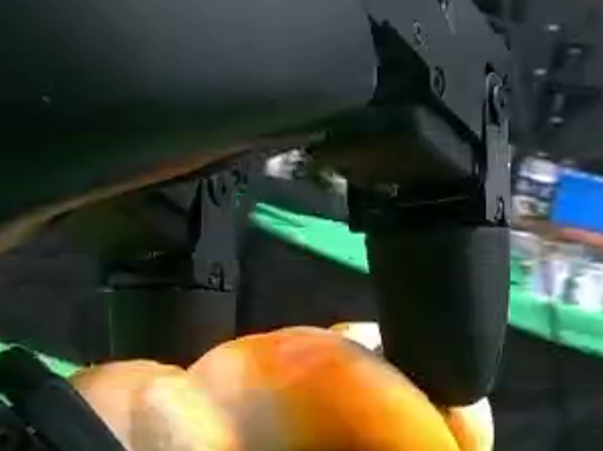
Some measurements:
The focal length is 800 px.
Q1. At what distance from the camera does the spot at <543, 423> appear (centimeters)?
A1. ~96.8 centimeters.

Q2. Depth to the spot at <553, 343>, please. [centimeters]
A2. ~96.4 centimeters.

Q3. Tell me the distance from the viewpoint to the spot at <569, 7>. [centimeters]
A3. ~241.3 centimeters.

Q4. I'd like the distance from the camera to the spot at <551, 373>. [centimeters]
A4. ~96.6 centimeters.

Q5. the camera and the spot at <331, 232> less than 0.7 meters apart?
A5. No.

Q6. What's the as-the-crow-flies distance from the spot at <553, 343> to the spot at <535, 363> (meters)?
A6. ~0.034 meters.

